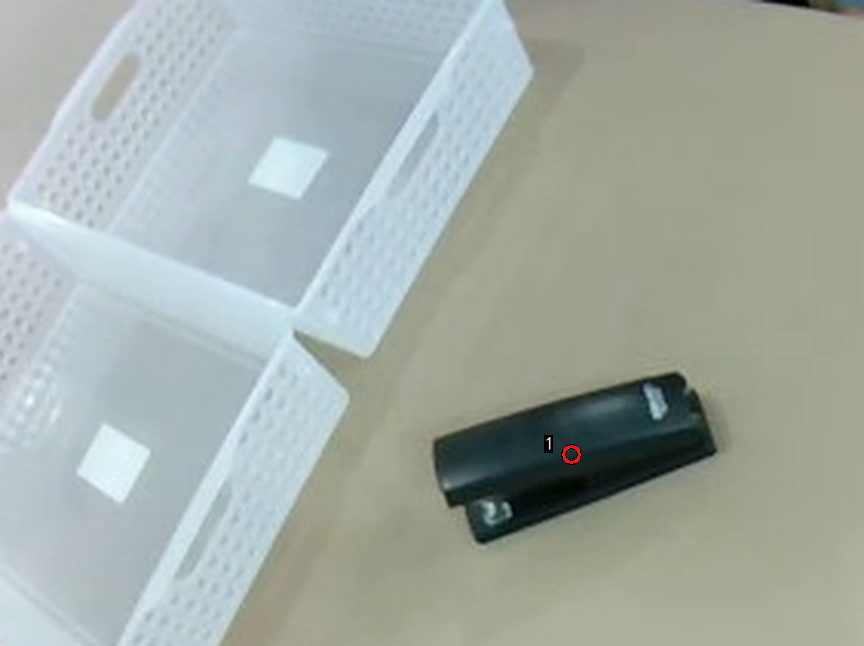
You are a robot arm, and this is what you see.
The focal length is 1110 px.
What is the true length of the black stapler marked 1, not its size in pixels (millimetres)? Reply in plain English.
About 115 millimetres, I think.

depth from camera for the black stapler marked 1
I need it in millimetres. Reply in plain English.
It's 463 millimetres away.

